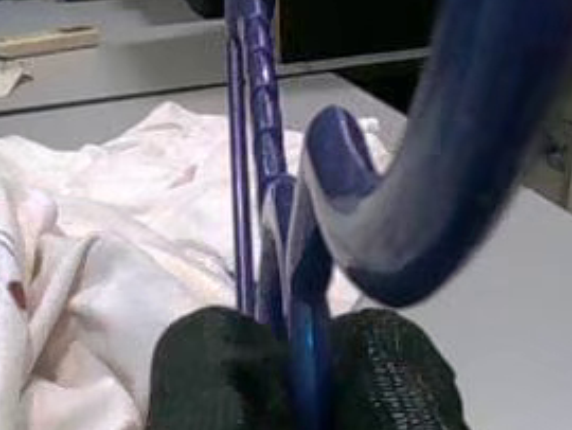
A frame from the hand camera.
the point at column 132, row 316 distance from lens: 31.1 cm
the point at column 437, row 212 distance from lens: 5.7 cm
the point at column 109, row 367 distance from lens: 30.8 cm
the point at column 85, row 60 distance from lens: 98.1 cm
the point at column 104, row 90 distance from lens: 87.9 cm
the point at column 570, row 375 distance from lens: 39.7 cm
